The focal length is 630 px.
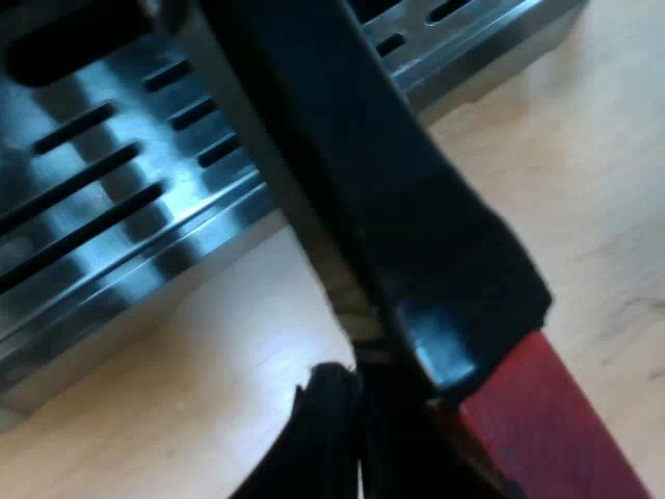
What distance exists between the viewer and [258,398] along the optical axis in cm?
28.0

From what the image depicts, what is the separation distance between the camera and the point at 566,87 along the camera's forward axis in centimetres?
35.7

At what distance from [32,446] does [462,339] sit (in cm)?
22.1

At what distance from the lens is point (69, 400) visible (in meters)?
0.257

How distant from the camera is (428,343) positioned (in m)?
0.089

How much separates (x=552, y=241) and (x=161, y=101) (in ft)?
0.703

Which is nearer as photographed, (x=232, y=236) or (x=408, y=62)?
(x=232, y=236)

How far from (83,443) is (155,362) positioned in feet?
0.136

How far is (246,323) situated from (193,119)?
9.5cm

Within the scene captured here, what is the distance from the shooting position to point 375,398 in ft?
0.322

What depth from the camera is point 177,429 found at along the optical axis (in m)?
0.268

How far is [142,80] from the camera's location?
22.9 centimetres

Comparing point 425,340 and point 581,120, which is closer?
point 425,340

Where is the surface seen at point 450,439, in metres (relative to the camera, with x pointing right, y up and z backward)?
(0.015, -0.024, -0.087)

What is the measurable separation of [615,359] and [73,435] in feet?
0.885

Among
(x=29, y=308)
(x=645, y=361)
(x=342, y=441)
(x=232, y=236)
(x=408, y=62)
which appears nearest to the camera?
(x=342, y=441)

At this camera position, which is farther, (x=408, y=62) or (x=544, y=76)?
(x=544, y=76)

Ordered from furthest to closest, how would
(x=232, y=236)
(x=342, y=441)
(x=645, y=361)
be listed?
(x=645, y=361) → (x=232, y=236) → (x=342, y=441)

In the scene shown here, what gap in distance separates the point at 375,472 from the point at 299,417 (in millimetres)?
14

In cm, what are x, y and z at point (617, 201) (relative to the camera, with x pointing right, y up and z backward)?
(15.5, 3.6, -35.6)

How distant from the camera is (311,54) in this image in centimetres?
10.1

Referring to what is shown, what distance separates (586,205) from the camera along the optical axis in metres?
0.349

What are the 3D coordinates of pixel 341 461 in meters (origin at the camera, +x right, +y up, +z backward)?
(0.000, -0.026, -0.083)
